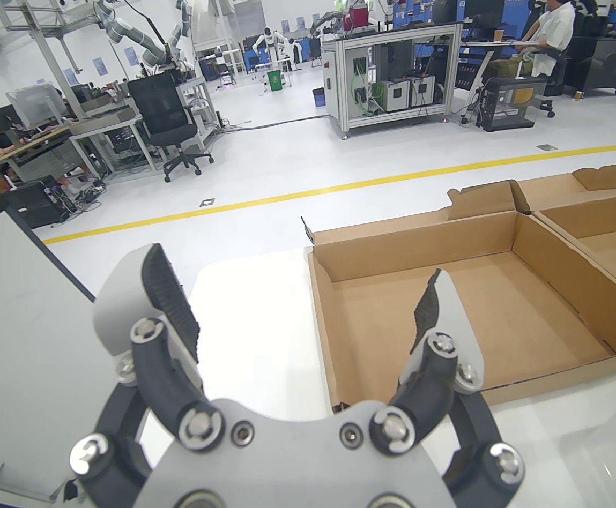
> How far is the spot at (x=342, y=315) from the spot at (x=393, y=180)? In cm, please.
201.3 centimetres
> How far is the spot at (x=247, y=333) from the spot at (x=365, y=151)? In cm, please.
264.2 centimetres
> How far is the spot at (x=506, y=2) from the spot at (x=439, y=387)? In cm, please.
379.7 centimetres
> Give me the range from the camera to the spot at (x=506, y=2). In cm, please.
225.7 centimetres
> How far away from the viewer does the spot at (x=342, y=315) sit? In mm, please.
358 millimetres
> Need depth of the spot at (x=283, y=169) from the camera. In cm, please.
261.0 centimetres
